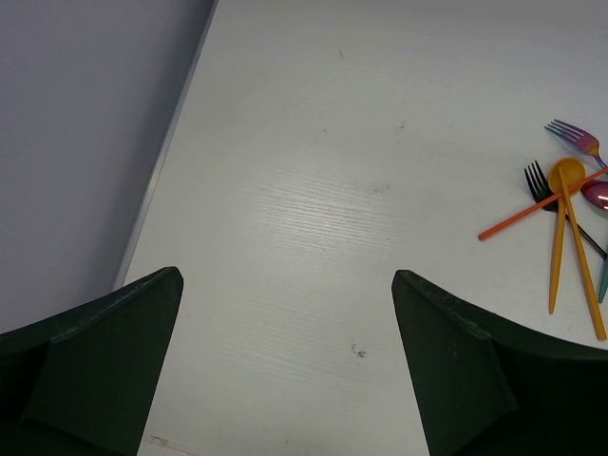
In an upside-down mirrored copy of this picture, flipped only top to bottom, which half holds the black fork at pixel 541,192: left or right?
right
If the black fork at pixel 541,192 is the target, is a leftward correction in the camera view the wrong move?
yes
If this photo were mirrored left to right, would the orange stick at pixel 579,184 end up on the left half?
yes
